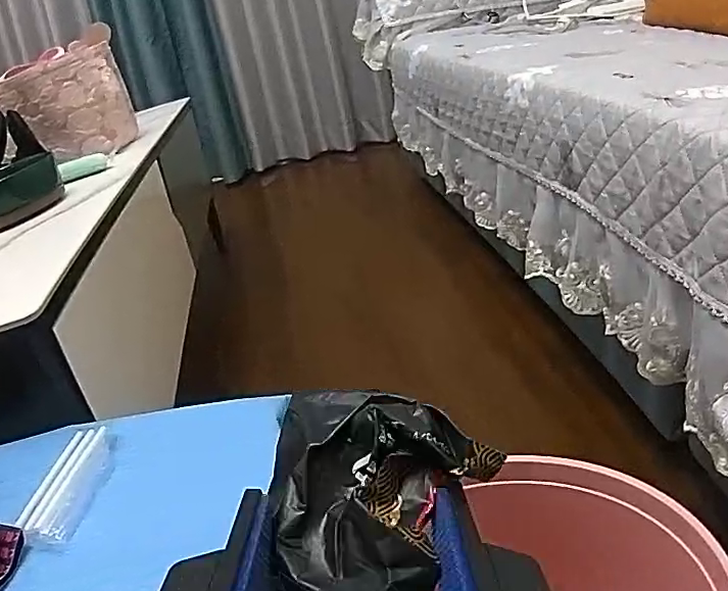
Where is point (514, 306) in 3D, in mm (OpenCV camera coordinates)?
(261, 17, 1074)

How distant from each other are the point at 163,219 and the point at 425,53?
709 millimetres

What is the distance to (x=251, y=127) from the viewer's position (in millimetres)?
2126

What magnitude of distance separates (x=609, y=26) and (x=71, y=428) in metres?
1.328

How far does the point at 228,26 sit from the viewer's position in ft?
6.424

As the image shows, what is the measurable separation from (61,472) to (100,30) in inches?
31.86

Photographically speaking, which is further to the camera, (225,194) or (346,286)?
(225,194)

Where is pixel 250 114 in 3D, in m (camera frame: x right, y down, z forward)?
(-0.391, -0.637, 2.113)

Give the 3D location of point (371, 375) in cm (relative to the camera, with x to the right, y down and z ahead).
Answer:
(1.1, 12.5, 98.1)

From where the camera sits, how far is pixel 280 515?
0.122 metres

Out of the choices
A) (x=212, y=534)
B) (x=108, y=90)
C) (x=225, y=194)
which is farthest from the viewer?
(x=225, y=194)

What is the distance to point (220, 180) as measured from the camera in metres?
2.163

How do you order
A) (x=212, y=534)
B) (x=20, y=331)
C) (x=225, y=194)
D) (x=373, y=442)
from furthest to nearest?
(x=225, y=194) → (x=20, y=331) → (x=212, y=534) → (x=373, y=442)

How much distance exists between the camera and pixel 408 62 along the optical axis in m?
1.383

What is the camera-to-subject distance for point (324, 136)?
220.2 centimetres

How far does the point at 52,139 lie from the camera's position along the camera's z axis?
83.6 cm

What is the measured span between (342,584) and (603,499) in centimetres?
27.3

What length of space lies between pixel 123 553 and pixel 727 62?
889mm

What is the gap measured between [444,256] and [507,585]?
1234 mm

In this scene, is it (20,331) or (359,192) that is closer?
(20,331)

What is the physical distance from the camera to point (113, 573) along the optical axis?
0.292 meters

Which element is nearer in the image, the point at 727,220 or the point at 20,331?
the point at 20,331

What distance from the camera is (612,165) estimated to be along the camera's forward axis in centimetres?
60.7
